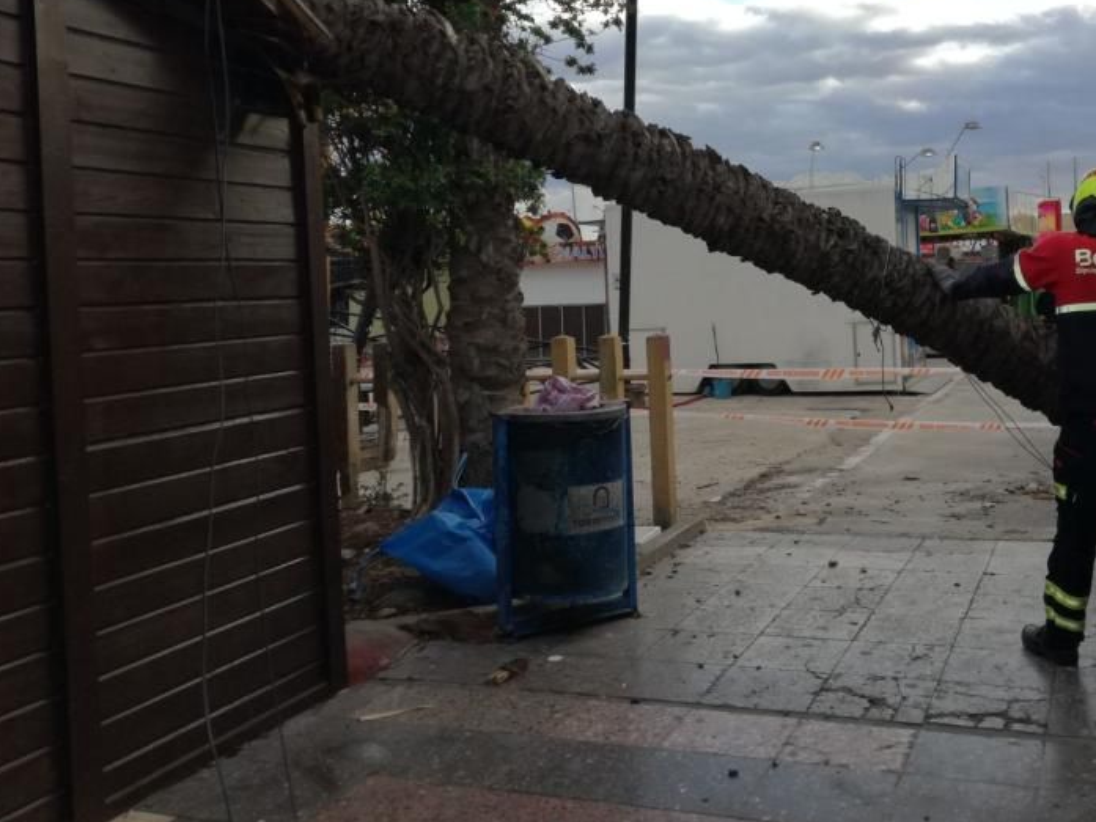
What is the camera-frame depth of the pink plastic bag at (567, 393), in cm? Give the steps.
Opposite edges: (534, 395), (600, 395)
True span across the view ≈ 31.9 cm
Span in pixels = 600 - 534 = 66 px
Focal length ≈ 1200 px
Depth = focal length × true span / span in pixels = 1200 × 31.9 / 66 = 580.0 cm
